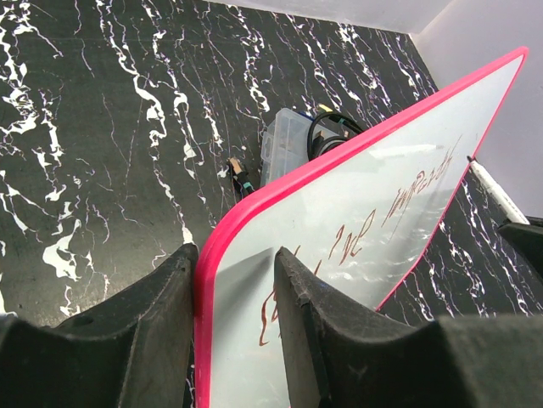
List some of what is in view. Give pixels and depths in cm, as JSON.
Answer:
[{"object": "whiteboard", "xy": [395, 170], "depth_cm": 23.4}]

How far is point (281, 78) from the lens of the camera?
1.908ft

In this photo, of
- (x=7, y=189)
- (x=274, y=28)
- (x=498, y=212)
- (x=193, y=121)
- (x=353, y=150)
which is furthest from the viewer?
(x=498, y=212)

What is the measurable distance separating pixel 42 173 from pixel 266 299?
0.278 meters

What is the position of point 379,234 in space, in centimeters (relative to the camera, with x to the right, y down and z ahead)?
(8.0, 2.3, 28.3)

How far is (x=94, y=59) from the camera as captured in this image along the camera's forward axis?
0.409m

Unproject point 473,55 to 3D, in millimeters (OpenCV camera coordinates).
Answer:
(446, -328, 849)

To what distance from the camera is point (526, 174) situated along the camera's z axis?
0.809 meters

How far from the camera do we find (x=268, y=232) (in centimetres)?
14.1

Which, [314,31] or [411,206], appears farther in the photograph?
[314,31]

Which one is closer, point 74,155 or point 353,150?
point 353,150

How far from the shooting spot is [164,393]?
82mm

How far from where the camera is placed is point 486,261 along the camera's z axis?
2.301 ft

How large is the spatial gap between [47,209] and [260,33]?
43.6 centimetres

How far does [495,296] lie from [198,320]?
690mm

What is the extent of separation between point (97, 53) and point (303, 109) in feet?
1.000

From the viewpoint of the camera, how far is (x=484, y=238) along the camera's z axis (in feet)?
2.387

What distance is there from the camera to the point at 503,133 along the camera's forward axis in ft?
2.719
